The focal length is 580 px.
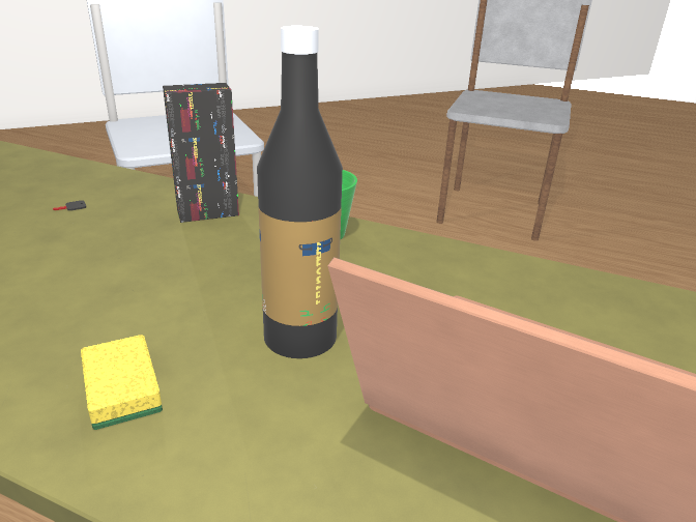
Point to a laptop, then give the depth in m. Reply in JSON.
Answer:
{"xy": [569, 407], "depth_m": 0.348}

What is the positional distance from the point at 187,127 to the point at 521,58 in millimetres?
1955

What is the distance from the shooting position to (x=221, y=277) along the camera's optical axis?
696 mm

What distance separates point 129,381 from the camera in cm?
49.4

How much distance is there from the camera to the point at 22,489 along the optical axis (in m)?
0.431

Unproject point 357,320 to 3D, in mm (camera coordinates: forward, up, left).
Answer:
(404, -42, -7)

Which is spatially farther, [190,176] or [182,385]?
[190,176]

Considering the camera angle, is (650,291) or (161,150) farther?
(161,150)

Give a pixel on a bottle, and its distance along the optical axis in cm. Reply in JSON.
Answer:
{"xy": [299, 209], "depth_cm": 48.9}

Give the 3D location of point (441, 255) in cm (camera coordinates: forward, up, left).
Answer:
(76.5, 0.7, -12.4)

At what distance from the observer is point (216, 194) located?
81.8 cm

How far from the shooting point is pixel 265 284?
545mm

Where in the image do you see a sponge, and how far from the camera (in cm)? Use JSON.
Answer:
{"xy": [119, 381], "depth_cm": 49.4}

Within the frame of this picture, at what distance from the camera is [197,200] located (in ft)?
2.663

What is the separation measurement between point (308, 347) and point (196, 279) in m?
0.201

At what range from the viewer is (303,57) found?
17.74 inches

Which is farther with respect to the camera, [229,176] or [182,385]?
[229,176]

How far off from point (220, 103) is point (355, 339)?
1.510 feet

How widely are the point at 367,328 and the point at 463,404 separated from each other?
0.292ft

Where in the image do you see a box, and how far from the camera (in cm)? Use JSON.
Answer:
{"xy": [202, 150], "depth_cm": 78.0}

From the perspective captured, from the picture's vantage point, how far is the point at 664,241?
2.319 m
